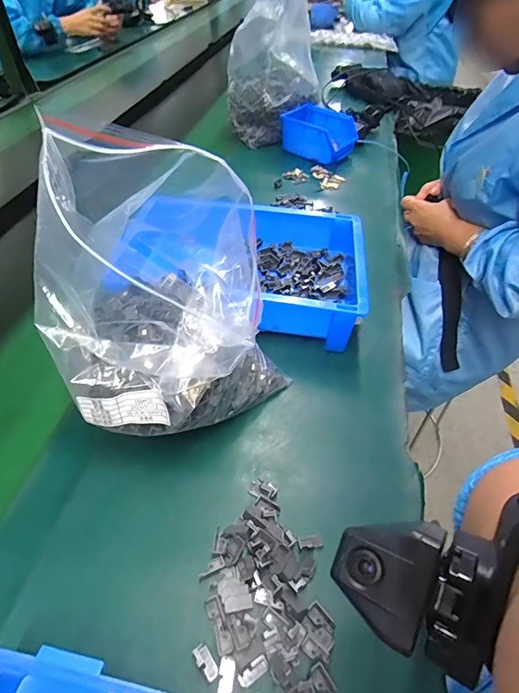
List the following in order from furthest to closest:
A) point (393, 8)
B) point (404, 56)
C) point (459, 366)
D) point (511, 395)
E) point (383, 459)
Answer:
point (404, 56)
point (393, 8)
point (511, 395)
point (459, 366)
point (383, 459)

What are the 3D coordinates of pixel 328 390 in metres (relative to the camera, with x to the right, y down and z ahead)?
(0.079, 0.051, 0.462)

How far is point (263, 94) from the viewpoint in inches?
34.54

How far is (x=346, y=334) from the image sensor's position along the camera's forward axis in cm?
47.2

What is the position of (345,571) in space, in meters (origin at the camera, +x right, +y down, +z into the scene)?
(0.027, 0.072, 0.129)

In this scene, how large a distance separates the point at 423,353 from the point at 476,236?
212 millimetres

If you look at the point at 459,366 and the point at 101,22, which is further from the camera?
the point at 101,22

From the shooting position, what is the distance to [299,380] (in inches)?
18.14

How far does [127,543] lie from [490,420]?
1348 millimetres

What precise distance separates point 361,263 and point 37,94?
1191mm

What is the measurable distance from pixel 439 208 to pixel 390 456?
1.542ft

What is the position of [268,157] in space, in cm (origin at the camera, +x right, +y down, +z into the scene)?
(1.9, -41.5, 88.7)

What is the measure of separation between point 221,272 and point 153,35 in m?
2.36

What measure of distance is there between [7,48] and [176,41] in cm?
148.0

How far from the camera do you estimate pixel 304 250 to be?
0.61 metres

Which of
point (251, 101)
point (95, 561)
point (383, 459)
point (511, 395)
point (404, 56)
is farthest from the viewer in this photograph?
point (404, 56)

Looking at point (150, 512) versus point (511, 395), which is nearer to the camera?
point (150, 512)

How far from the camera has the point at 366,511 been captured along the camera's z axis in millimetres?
355

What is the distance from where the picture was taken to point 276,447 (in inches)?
15.85

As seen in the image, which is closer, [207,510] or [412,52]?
[207,510]

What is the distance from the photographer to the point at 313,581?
12.40 inches

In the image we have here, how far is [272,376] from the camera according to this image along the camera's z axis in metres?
0.43

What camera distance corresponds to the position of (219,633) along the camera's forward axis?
28.4 centimetres
